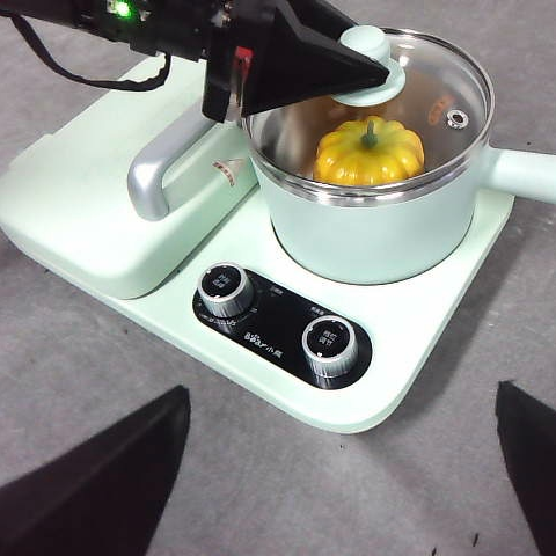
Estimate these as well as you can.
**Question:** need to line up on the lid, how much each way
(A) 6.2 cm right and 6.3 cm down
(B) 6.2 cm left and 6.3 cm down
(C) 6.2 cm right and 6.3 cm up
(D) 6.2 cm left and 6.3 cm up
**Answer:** C

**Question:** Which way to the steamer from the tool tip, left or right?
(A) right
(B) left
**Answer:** A

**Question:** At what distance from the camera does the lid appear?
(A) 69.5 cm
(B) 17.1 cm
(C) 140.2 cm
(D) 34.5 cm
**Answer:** D

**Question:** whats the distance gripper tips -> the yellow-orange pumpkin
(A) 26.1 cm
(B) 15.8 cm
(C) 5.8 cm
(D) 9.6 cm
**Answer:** A

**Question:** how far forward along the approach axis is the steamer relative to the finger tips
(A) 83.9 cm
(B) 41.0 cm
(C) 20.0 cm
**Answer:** C

